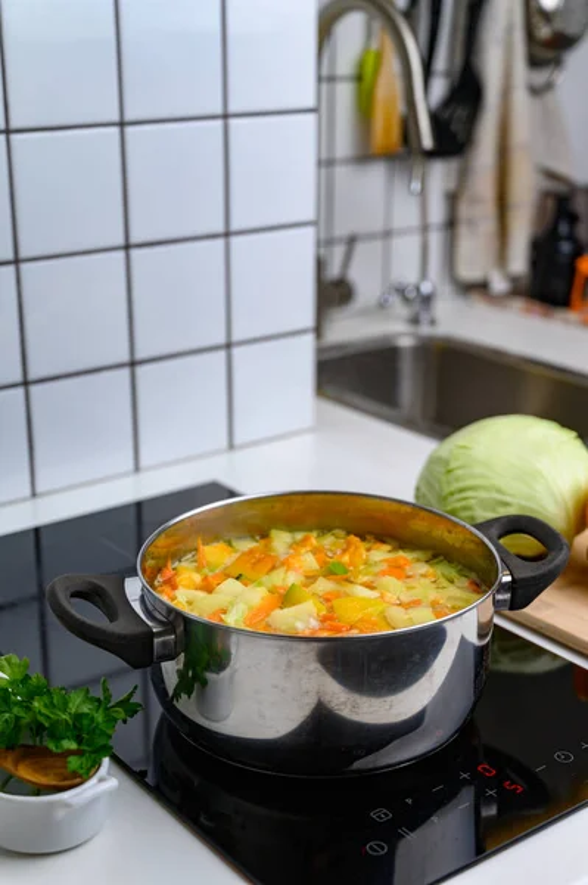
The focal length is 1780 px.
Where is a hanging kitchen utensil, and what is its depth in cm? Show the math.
Pixel: (386, 105)
Endpoints: (383, 28), (386, 155)
Apparent size = sqrt((386 - 383)^2 + (155 - 28)^2) = 127 px
Real size ≈ 15.7 cm
Depth = focal length * real size / apparent size = 1780 * 15.7 / 127 = 220.0 cm
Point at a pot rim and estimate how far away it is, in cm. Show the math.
Pixel: (292, 637)
Endpoints: (139, 570), (507, 570)
Apparent size = 507 - 139 = 368 px
Real size ≈ 24.2 cm
Depth = focal length * real size / apparent size = 1780 * 24.2 / 368 = 117.1 cm
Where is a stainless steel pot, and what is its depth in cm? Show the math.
Pixel: (313, 673)
Endpoints: (74, 633), (560, 571)
Apparent size = sqrt((560 - 74)^2 + (633 - 571)^2) = 490 px
Real size ≈ 32.0 cm
Depth = focal length * real size / apparent size = 1780 * 32.0 / 490 = 116.2 cm
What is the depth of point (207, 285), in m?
1.68
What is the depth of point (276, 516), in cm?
136.0
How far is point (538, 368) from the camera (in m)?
2.09
